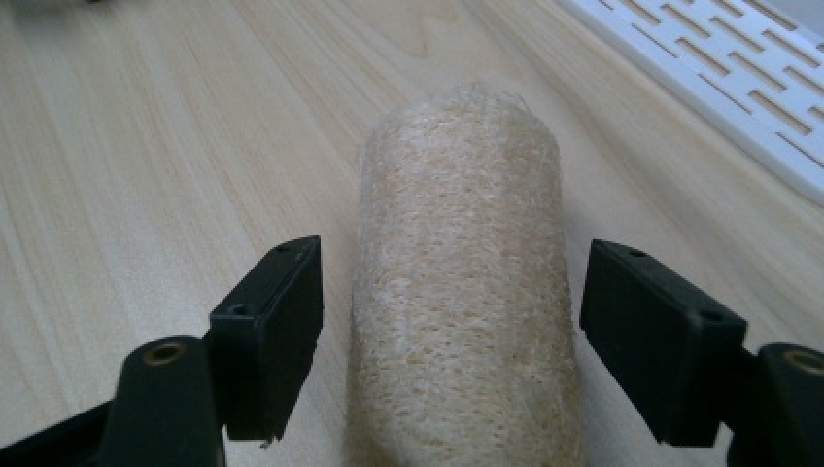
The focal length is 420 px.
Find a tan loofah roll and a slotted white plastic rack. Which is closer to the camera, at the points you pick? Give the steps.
Tan loofah roll: pixel (465, 395), depth ≈ 6.8 cm
Slotted white plastic rack: pixel (725, 51), depth ≈ 15.4 cm
Depths: 6.8 < 15.4
Closer to the camera: tan loofah roll
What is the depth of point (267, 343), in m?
0.07
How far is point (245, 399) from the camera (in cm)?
6.7
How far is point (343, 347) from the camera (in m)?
0.12
